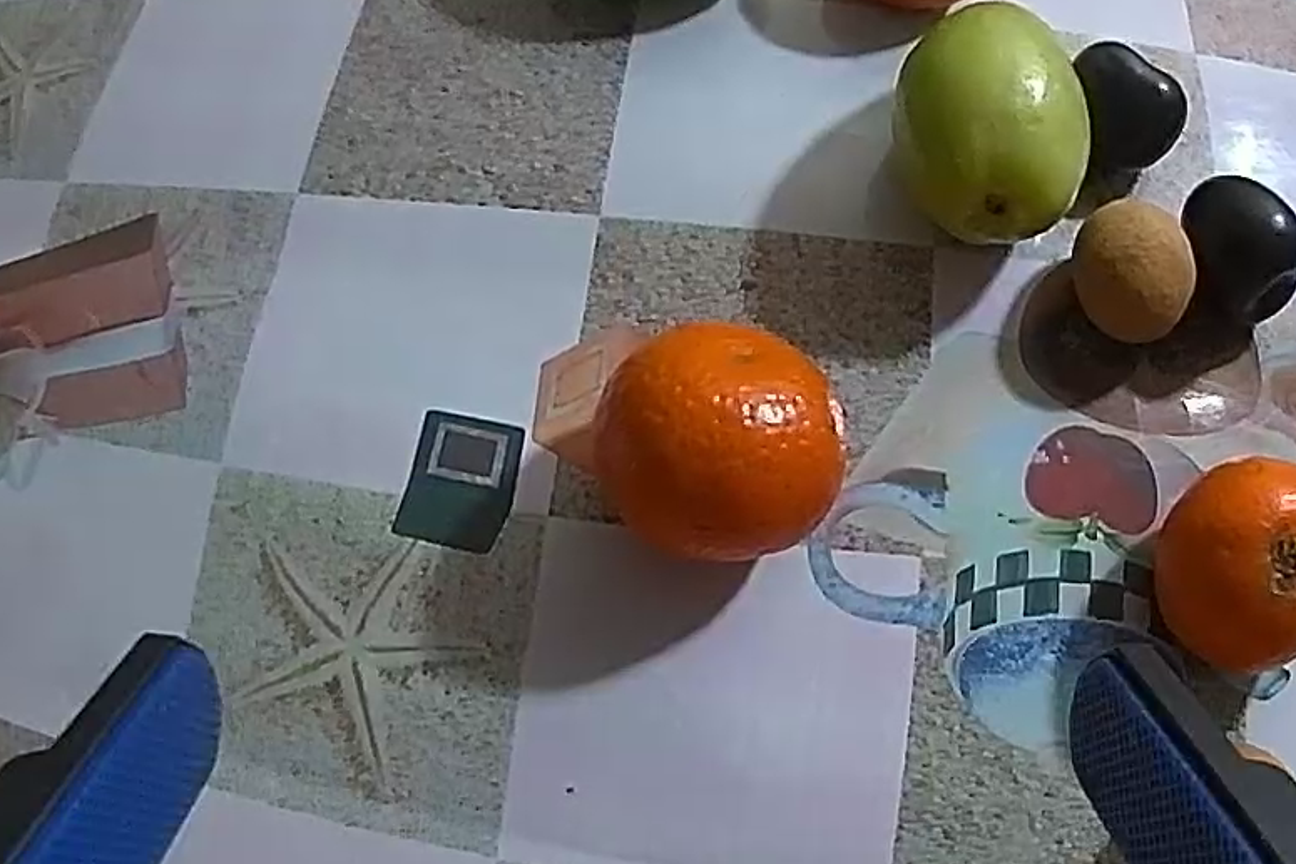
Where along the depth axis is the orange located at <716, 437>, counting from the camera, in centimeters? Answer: The camera is 15.2 centimeters from the orange located at <716, 437>.
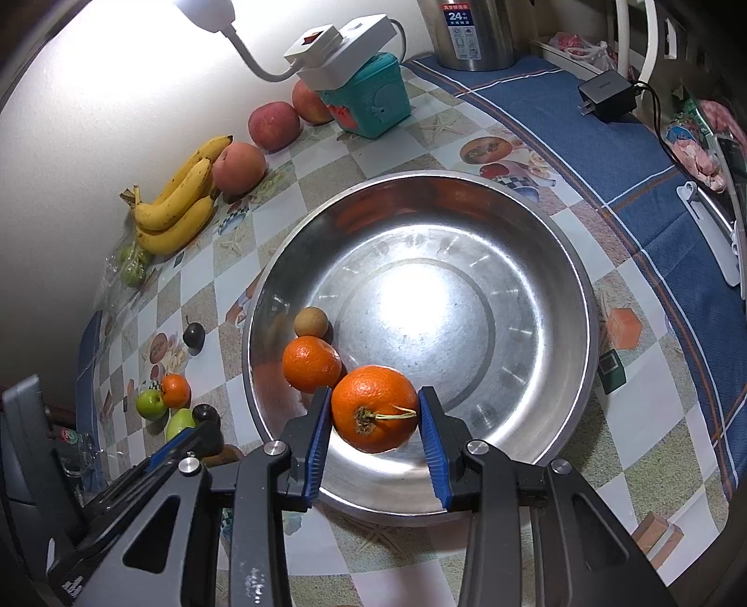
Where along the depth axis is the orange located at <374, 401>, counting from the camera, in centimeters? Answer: The camera is 10.4 centimeters from the orange located at <374, 401>.
